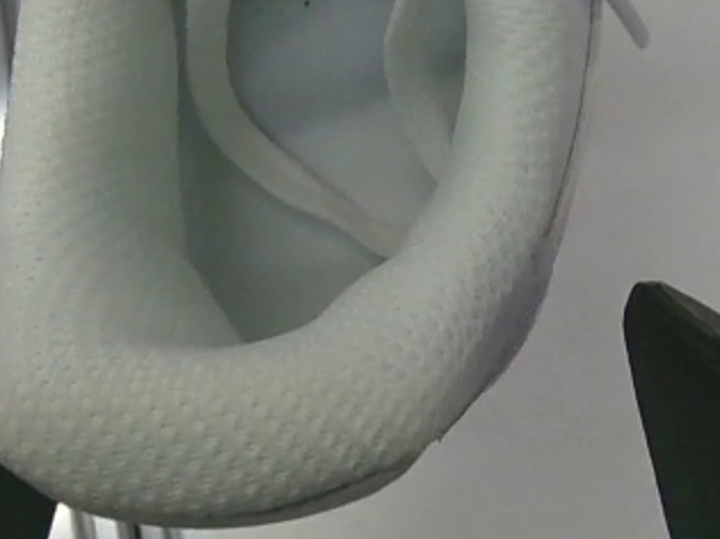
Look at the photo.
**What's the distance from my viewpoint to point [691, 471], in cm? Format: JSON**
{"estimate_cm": 12.3}

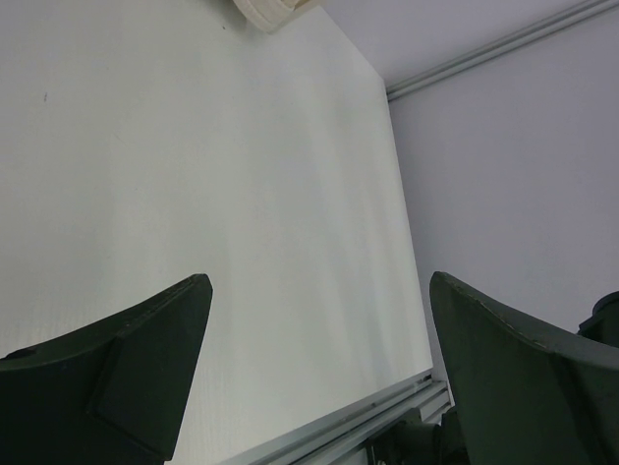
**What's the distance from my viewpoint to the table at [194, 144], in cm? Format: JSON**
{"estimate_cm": 37.3}

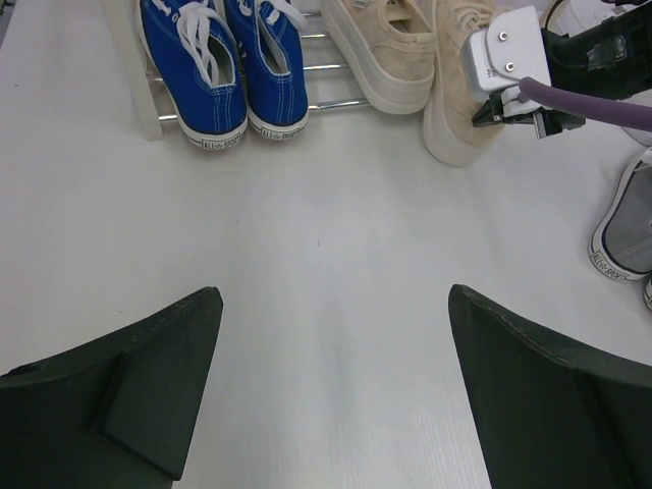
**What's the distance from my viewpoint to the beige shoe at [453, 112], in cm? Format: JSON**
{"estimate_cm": 45.2}

